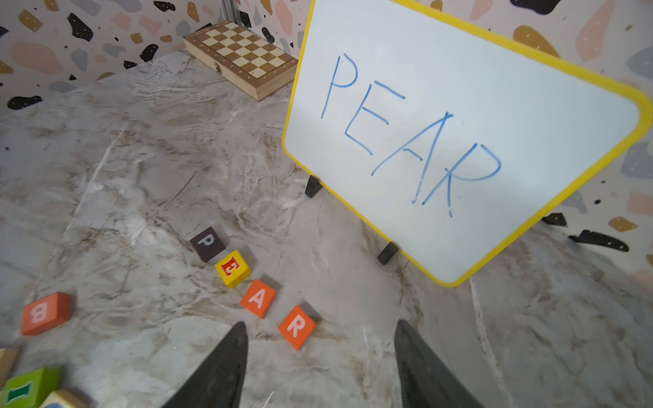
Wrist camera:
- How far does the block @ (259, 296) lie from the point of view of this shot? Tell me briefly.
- Approximately 10.1in.
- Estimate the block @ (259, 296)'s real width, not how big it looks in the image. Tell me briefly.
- Something like 1.2in.
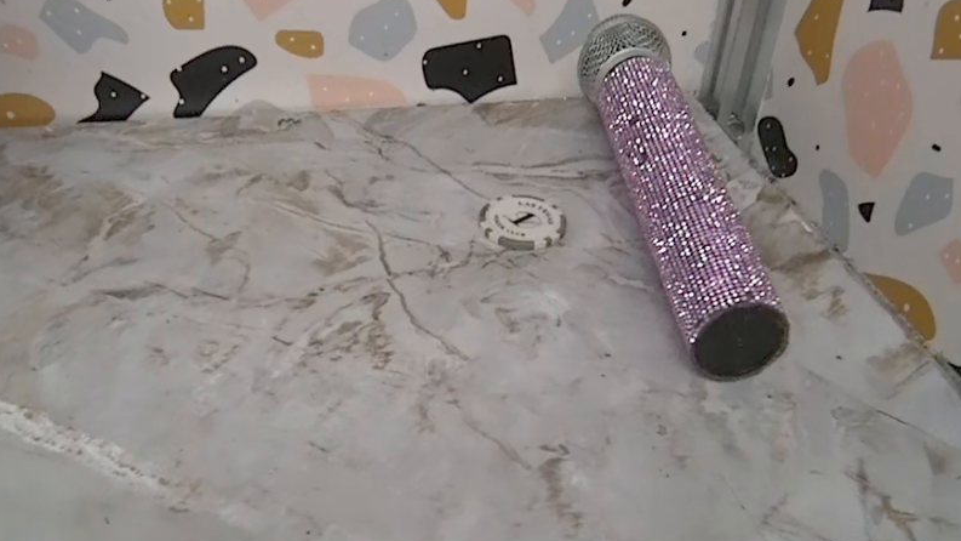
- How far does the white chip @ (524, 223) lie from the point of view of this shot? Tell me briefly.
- Approximately 14.6in.
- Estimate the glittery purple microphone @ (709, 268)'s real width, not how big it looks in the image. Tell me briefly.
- Something like 1.4in.
